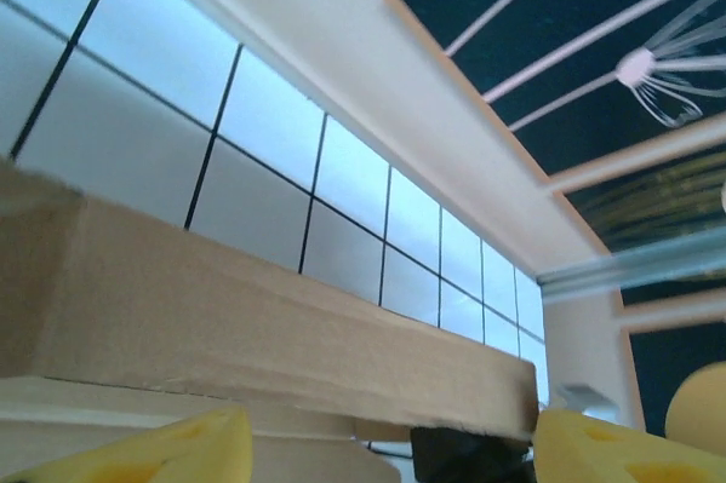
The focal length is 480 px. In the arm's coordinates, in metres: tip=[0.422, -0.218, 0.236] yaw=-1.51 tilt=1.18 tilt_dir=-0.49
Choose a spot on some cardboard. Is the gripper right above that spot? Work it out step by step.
Cardboard: at (119, 298)
Going straight down, the gripper lands at: (7, 460)
Error right in the picture ≈ -0.031 m, ignoring height (the point only appears right of the landing spot because of the viewpoint)
Error up in the picture ≈ 0.034 m
Picture right, in the arm's axes = (cos(yaw), sin(yaw)) = (cos(-1.51), sin(-1.51)) = (0.061, -0.998)
Picture up, in the arm's axes = (-sin(yaw), cos(yaw)) = (0.998, 0.061)
Move = error right * picture right + error up * picture up = -0.031 * (0.061, -0.998) + 0.034 * (0.998, 0.061) = (0.032, 0.033) m
New position = tip + move = (0.422, -0.218) + (0.032, 0.033) = (0.454, -0.185) m
Distance to move = sqrt(0.032^2 + 0.033^2) = 0.046 m
Lined up (within 0.02 m)? 0.046 >= 0.02, so no
